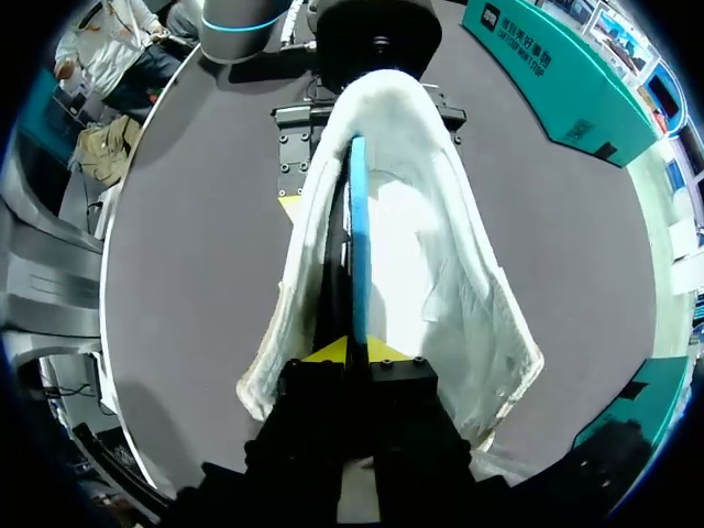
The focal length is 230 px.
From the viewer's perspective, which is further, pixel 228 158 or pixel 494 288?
pixel 228 158

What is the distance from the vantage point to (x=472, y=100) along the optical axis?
21.5 cm

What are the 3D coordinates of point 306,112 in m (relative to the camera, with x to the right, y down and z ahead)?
(-0.033, -0.091, 0.129)

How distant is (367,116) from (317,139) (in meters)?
0.068

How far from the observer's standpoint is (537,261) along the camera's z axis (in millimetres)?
172

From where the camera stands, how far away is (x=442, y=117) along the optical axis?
128mm

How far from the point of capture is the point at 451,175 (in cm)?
9.3

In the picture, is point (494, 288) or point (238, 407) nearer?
point (494, 288)

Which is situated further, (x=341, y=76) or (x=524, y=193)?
(x=524, y=193)

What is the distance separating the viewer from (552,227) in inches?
7.06

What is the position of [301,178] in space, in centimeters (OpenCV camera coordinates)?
(-3.3, -4.5, 13.3)

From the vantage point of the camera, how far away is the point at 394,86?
6.9 cm

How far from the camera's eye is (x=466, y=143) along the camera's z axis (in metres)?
0.199

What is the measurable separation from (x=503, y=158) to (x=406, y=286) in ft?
0.574

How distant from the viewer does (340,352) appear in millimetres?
95

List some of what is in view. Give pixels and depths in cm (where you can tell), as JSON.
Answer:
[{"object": "thin blue-edged insole", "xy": [358, 220], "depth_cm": 9.8}, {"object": "shoe", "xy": [440, 276]}]

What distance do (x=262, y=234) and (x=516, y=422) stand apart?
29.3 centimetres

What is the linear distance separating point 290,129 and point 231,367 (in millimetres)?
188
